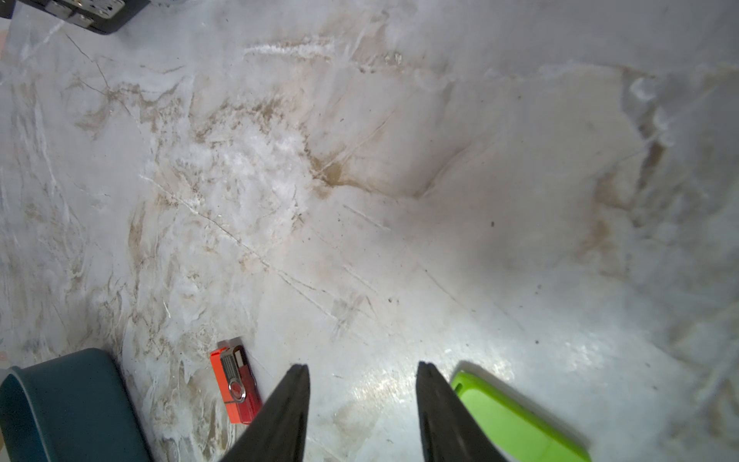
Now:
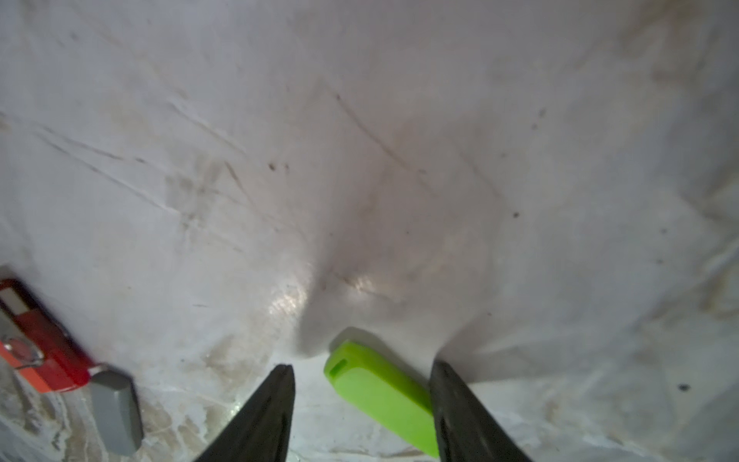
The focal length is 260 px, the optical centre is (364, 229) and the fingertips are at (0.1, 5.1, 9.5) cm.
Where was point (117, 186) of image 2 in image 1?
[309, 302]
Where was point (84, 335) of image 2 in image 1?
[264, 386]
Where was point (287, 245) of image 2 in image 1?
[394, 344]
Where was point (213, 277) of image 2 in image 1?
[348, 359]
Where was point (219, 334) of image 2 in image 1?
[346, 399]
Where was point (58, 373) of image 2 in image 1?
[248, 410]
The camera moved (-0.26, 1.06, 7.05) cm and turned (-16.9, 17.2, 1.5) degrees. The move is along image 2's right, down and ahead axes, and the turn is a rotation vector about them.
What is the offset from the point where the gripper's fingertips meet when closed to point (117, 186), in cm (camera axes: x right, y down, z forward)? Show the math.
Same point in image 1: (309, 302)
Lens distortion: small
With the camera's turn undone = (309, 302) rotated by (16.9, -17.2, -1.5) degrees = (224, 229)
Shift in x = 224 - 117 = 107 px
Pixels from centre = 224 - 364 = -140 px
Depth = (focal length * move right - pixels from centre * move ahead) / shift = (260 * (-0.26) - (-140) * 7.05) / 107 = (-67.6 - (-987)) / 107 = 919.4 / 107 = 8.6 cm
Right of the camera = (x - centre x) * depth / focal length = (117 - 364) * 8.6 / 260 = -8.2 cm
Down from the camera = (y - centre y) * depth / focal length = (186 - 229) * 8.6 / 260 = -1.4 cm
Offset = (right, down, depth) - fingertips = (-8.2, -1.4, 8.6) - (0.1, 5.1, 9.5) = (-8.3, -6.5, -0.9) cm
If I closed now, would that point be between the fingertips? no
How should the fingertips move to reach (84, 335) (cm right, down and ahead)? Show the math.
Same point in image 1: (264, 386)
Lens distortion: small
With the camera's turn undone = (264, 386) rotated by (16.9, -17.2, -1.5) degrees = (185, 315)
Shift in x = 185 - 84 = 101 px
Pixels from centre = 185 - 364 = -179 px
Depth = (focal length * move right - pixels from centre * move ahead) / shift = (260 * (-0.26) - (-179) * 7.05) / 101 = (-67.6 - (-1261.95)) / 101 = 1194.35 / 101 = 11.8 cm
Right of the camera ~ -12.8 cm
Down from the camera ~ 4.5 cm
Offset = (right, down, depth) - fingertips = (-12.8, 4.5, 11.8) - (0.1, 5.1, 9.5) = (-12.9, -0.6, 2.3) cm
If I closed now, would that point be between the fingertips? no
